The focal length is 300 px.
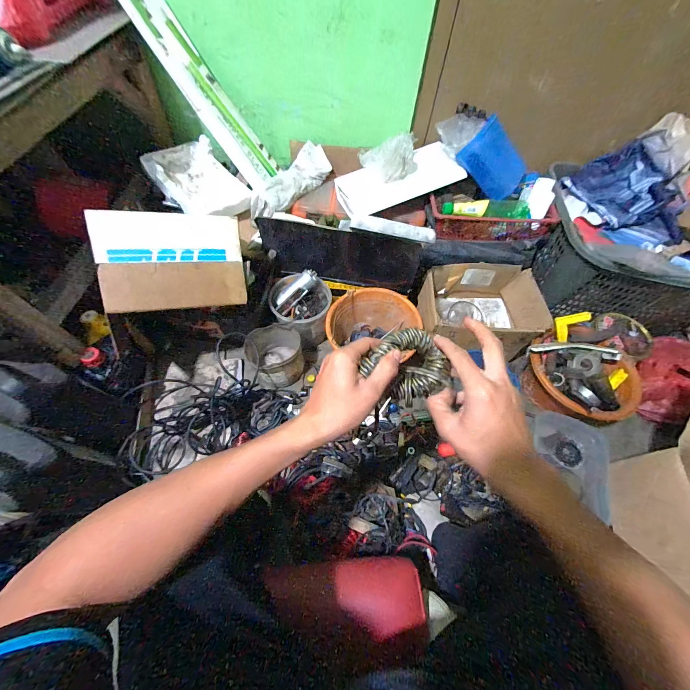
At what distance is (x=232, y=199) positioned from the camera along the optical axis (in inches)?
34.09

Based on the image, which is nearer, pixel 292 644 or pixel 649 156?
pixel 292 644

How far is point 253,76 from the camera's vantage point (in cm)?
79.8

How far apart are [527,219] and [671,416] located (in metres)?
0.635

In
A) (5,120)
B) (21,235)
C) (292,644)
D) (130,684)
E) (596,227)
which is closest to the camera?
(130,684)

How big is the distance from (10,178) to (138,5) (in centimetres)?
45.0

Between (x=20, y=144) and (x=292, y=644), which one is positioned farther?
(x=20, y=144)

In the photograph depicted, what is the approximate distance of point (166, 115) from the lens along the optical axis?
2.888ft

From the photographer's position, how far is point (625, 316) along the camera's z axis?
844 mm

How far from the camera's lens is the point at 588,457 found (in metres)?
0.767

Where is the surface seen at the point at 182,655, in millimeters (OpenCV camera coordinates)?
(-193, 370, 360)

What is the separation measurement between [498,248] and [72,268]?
110.1 centimetres

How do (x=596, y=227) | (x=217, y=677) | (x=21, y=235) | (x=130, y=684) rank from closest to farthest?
1. (x=130, y=684)
2. (x=217, y=677)
3. (x=21, y=235)
4. (x=596, y=227)

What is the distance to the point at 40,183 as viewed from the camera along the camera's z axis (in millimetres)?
608

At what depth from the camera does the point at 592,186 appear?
0.859 m

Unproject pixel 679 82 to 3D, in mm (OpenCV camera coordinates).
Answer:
(816, -641, 736)

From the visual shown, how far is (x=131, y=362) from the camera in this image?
775 mm

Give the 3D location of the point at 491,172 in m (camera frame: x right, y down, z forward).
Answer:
(0.387, -0.457, 0.798)

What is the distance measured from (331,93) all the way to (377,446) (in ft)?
3.073

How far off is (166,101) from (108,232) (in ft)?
1.856

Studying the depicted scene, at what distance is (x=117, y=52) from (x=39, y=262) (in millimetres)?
499

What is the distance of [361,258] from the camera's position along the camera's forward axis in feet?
2.732

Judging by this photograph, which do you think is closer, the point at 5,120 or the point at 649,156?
the point at 5,120
